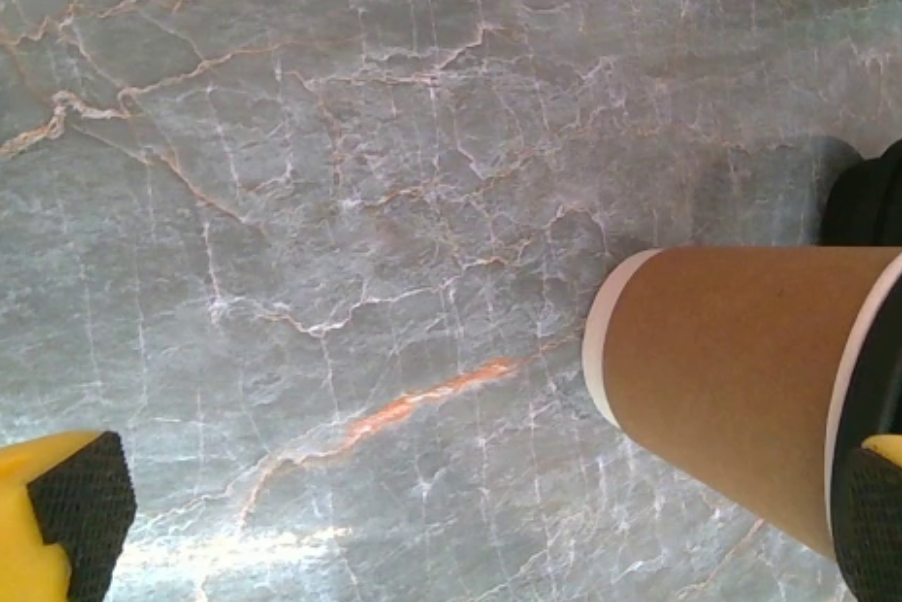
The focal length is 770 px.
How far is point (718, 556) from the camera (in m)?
0.29
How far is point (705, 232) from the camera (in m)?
0.27
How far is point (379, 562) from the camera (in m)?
0.20
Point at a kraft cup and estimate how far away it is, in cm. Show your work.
Pixel: (749, 362)
Edge pixels: (802, 247), (815, 550)
Size in pixels = sqrt((815 - 802)^2 + (550 - 247)^2) = 303 px
Real size ≈ 7.3 cm
Distance = focal length * real size / size in pixels = 770 * 7.3 / 303 = 18.6 cm
